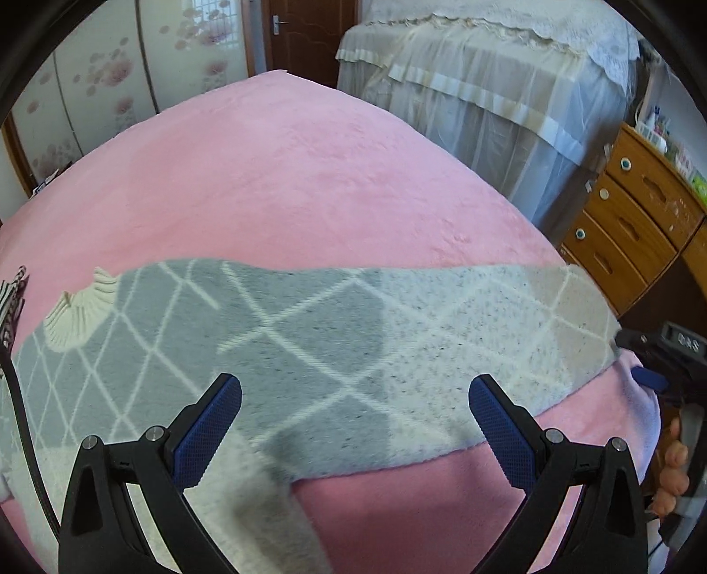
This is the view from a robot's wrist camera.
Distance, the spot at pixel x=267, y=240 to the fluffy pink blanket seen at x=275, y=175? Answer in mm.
It comes to 125 mm.
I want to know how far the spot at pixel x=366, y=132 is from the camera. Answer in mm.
Looks like 395 mm.
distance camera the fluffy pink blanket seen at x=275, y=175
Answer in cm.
The camera is 32 cm from the fluffy pink blanket seen at x=275, y=175.
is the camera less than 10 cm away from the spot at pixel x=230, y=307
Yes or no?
No.
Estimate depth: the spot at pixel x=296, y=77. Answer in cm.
Roughly 76 cm from the viewpoint.
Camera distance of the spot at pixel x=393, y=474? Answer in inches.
I'd say 6 in.
